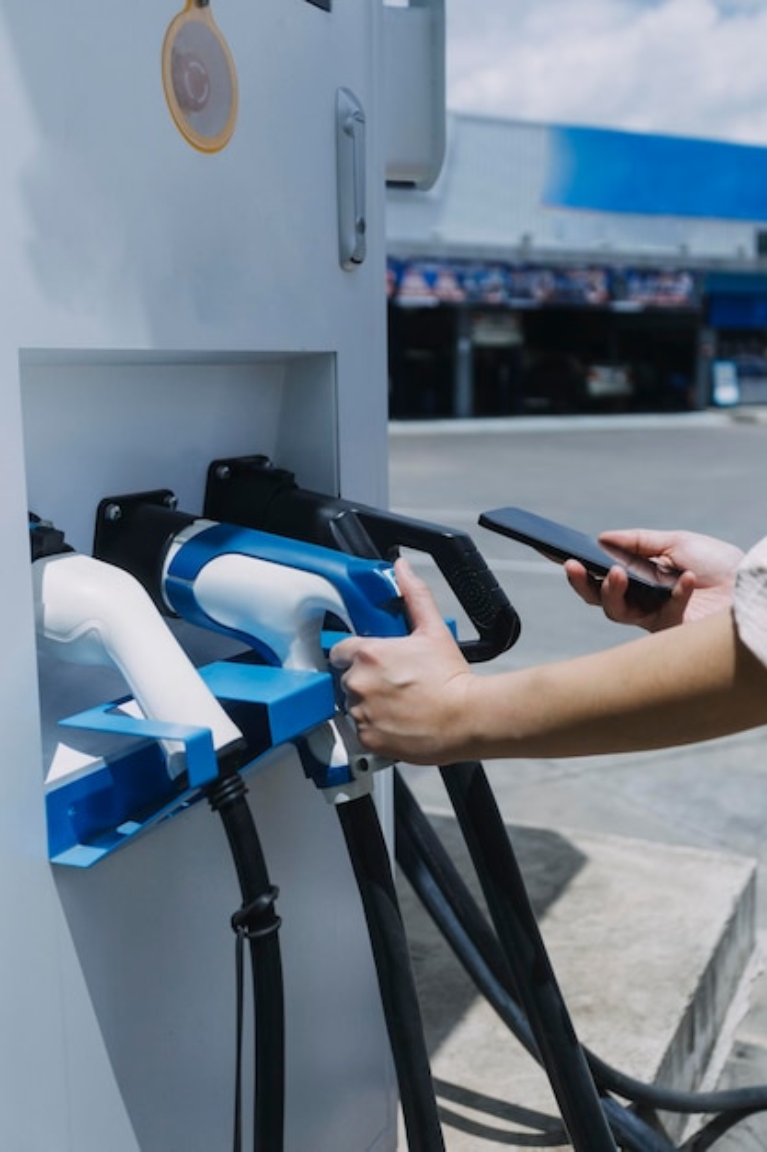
The actual length of the smartphone located at (583,551) is close to 0.16 m.
In the real world, the longest dimension of the metal door handle located at (350,179) is about 0.14 m.
